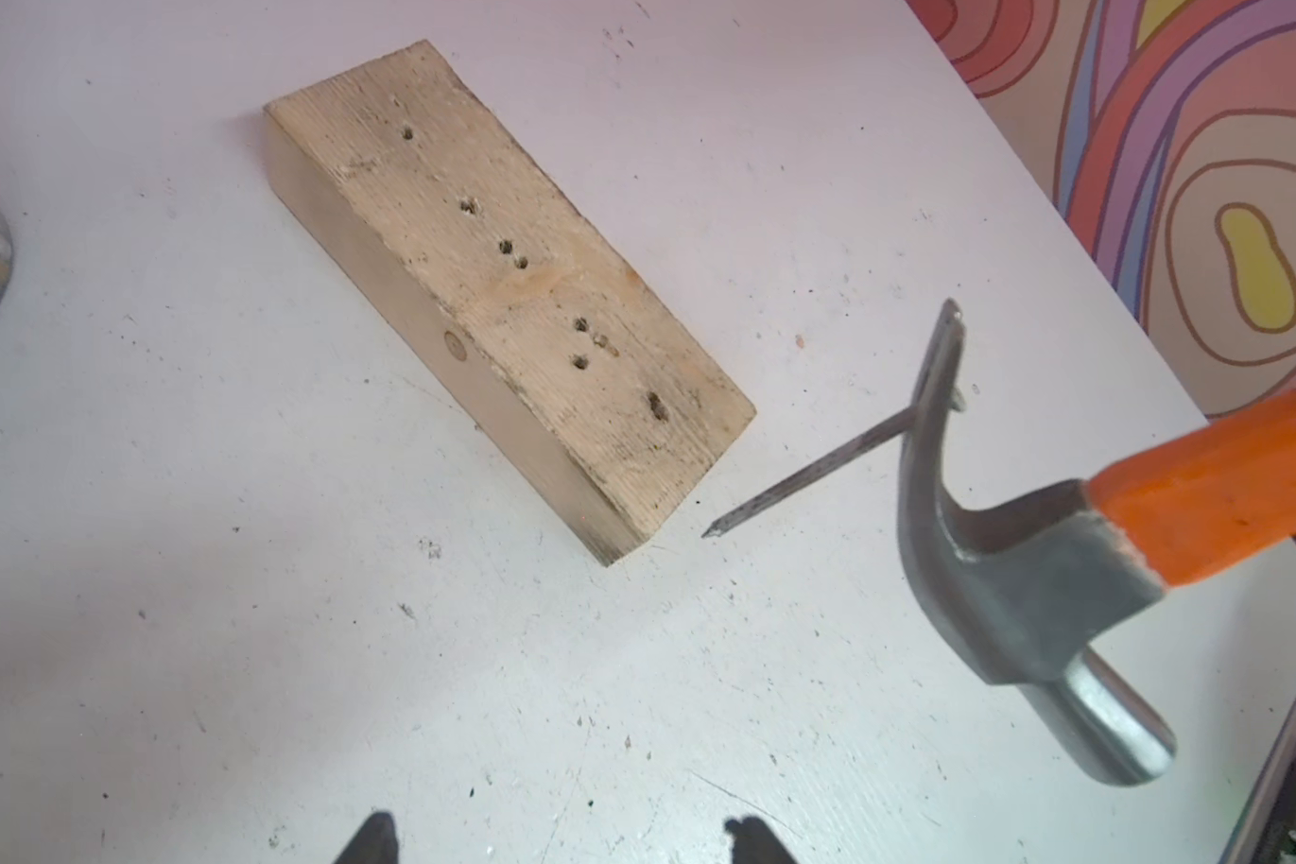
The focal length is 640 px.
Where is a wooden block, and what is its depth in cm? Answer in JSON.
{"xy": [463, 244], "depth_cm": 23.8}
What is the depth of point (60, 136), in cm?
23.9
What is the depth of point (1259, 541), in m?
0.13
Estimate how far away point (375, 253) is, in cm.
23.5
